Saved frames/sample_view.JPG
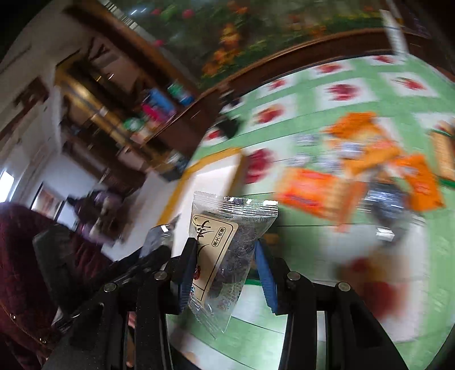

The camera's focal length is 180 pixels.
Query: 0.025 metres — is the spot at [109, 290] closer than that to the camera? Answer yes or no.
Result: No.
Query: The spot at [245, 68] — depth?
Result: 1.019 metres.
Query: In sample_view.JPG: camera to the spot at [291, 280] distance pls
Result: 0.070 metres.
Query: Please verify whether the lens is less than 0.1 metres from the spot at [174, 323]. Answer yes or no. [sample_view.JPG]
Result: No.
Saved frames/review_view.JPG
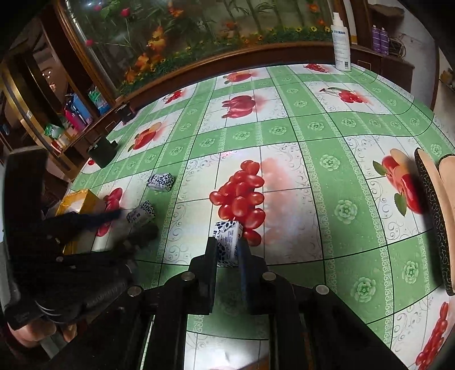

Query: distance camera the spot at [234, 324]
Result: 0.103 metres.
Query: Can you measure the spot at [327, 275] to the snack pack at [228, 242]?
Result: 0.080 metres.
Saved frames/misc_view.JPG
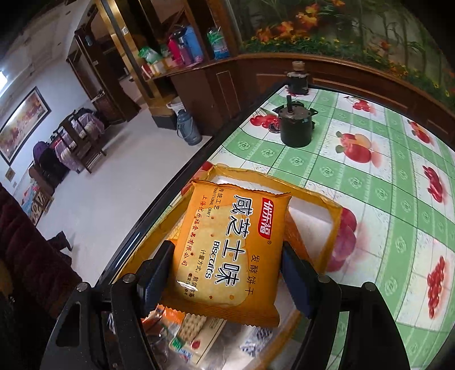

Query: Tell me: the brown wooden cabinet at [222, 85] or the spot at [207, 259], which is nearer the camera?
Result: The spot at [207, 259].
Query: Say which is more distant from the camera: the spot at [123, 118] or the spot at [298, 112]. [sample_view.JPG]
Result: The spot at [123, 118].
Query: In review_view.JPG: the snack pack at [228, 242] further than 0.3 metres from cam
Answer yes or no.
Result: No.
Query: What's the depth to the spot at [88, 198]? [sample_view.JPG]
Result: 2.470 metres.
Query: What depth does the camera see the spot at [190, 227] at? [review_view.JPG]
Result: 0.164 metres.
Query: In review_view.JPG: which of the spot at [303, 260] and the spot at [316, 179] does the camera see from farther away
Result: The spot at [316, 179].
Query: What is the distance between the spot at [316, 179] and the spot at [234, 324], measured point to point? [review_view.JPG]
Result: 0.145 metres.
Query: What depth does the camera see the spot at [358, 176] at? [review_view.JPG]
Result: 0.135 metres.
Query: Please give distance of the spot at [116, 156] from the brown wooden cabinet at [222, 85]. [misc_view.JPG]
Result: 1.878 metres.
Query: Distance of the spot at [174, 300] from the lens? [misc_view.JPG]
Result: 0.087 metres.
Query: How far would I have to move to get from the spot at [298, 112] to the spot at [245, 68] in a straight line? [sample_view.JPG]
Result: 1.004 metres.
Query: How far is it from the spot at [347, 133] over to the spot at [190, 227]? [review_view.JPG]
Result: 0.218 metres.
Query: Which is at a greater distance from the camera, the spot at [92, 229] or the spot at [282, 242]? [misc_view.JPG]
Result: The spot at [92, 229].
